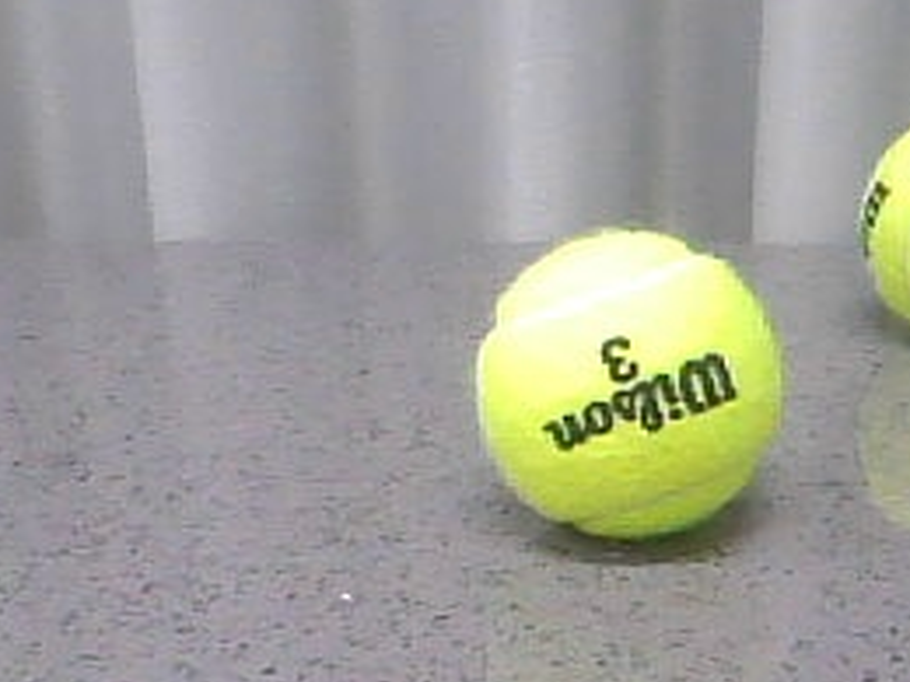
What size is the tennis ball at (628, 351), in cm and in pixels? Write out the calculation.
Actual size: about 6.7 cm
Edge pixels: (628, 232), (628, 536)
Size in the image = 536 - 232 = 304 px
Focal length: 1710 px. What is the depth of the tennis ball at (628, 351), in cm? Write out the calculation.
Depth = focal length * actual size / size in the image = 1710 * 6.7 / 304 = 37.7 cm
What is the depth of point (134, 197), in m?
0.67
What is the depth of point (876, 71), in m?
0.64
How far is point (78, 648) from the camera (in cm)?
34.8
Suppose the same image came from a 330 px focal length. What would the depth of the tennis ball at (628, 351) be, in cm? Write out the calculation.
Depth = focal length * actual size / size in the image = 330 * 6.7 / 304 = 7.3 cm
